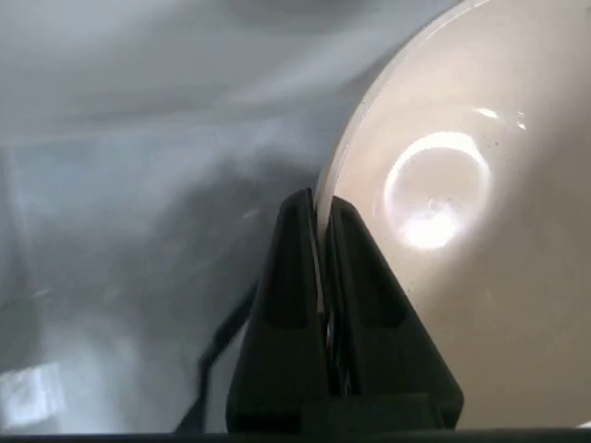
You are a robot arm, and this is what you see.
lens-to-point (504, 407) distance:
146 millimeters
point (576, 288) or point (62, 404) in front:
Point (576, 288)
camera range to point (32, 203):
589 millimeters
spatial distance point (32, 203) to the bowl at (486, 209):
629 millimeters
